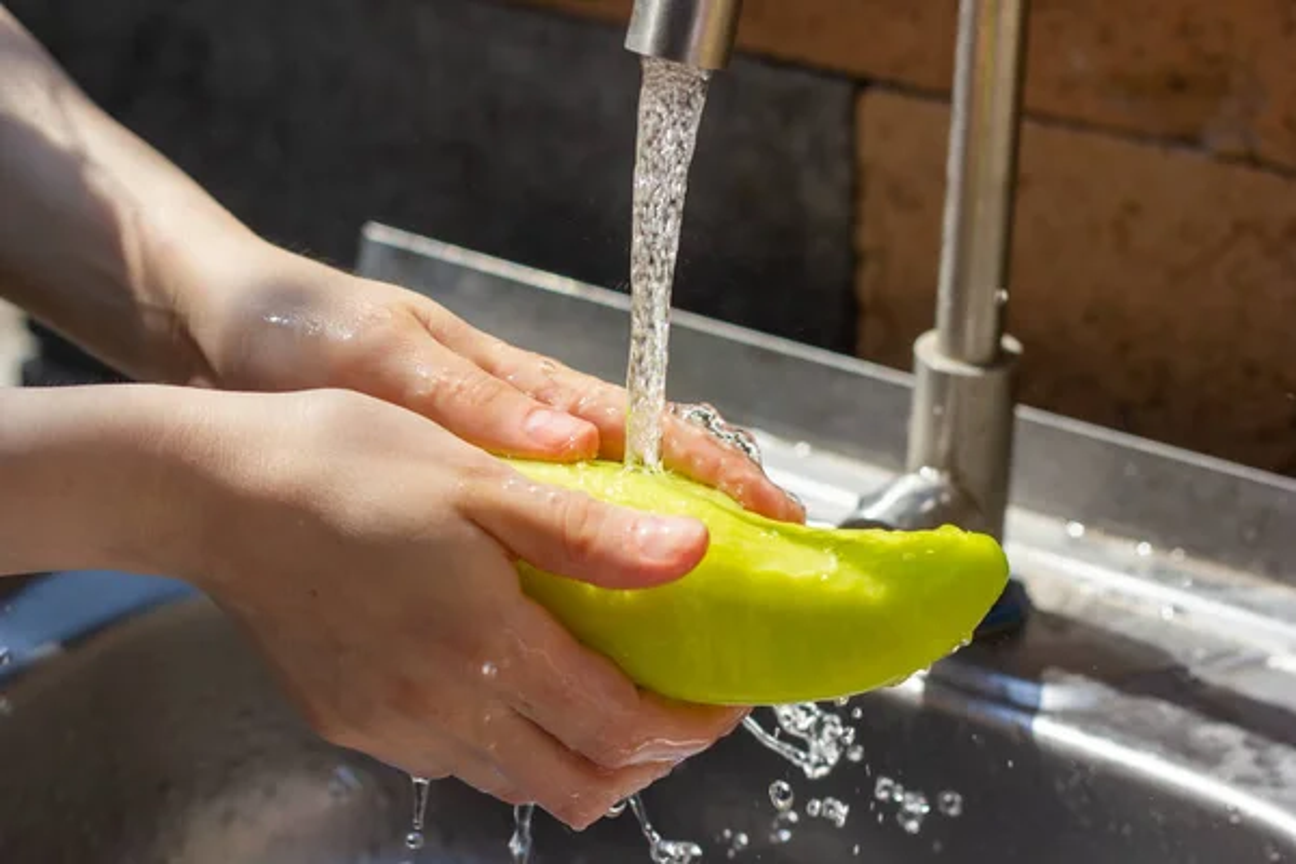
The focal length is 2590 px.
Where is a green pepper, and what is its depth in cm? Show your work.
Pixel: (774, 599)
Opposite edges: (523, 582), (986, 612)
Span in pixels = sqrt((986 - 523)^2 + (612 - 582)^2) = 464 px
Physical span: about 12.5 cm
Depth = focal length * physical span / span in pixels = 2590 * 12.5 / 464 = 69.8 cm
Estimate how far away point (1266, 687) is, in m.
0.87
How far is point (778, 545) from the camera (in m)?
0.71
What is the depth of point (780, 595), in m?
0.69
